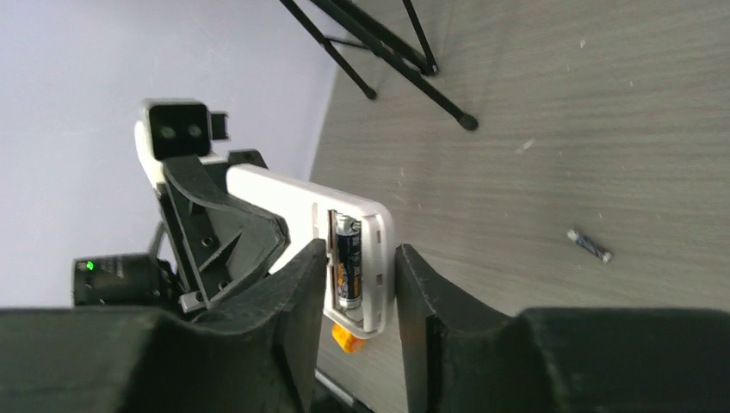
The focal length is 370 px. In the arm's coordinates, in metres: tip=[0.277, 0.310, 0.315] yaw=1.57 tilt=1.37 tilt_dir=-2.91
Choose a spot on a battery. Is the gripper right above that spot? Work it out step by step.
Battery: at (348, 237)
Where the gripper would land: (359, 249)
Gap right in the picture ≈ 0.006 m (as if seen from straight overhead; perspective puts the point's pixel left of the landing spot)
Gap up in the picture ≈ 0.001 m
Picture right, in the arm's axes = (cos(yaw), sin(yaw)) = (cos(1.57), sin(1.57)) = (0.001, 1.000)
Picture up, in the arm's axes = (-sin(yaw), cos(yaw)) = (-1.000, 0.001)
Move = gap right · picture right + gap up · picture up = 0.006 · (0.001, 1.000) + 0.001 · (-1.000, 0.001) = (-0.001, 0.006) m
Target = tip + move = (0.277, 0.310) + (-0.001, 0.006) = (0.276, 0.316) m
Distance to move = √((-0.001)² + 0.006²) = 0.006 m
Lined up (within 0.02 m)? 0.006 < 0.02, so yes
